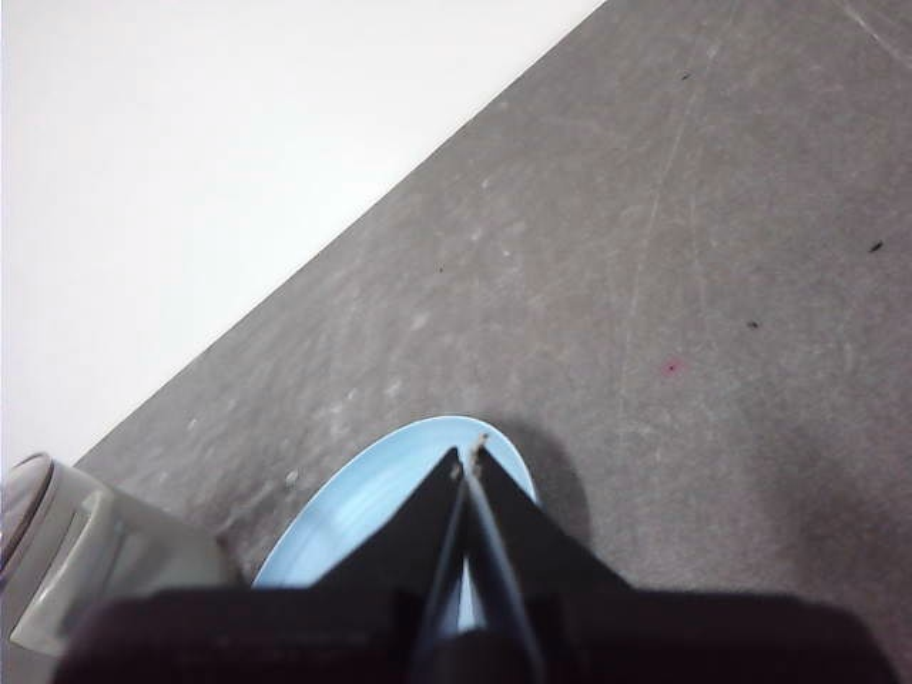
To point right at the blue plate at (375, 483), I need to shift 51 millimetres to the left and 133 millimetres down.
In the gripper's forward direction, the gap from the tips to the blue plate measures 192 millimetres.
